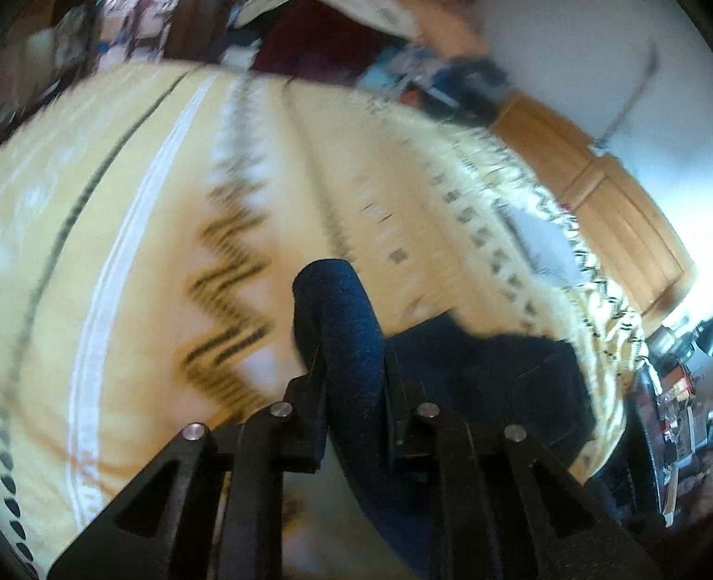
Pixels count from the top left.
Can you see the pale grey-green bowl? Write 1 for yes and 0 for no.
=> 0
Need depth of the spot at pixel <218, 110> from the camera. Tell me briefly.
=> I'd say 444 mm.
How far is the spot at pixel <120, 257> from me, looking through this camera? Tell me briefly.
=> Maybe 190 mm.
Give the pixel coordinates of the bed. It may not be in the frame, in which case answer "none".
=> <124, 270>
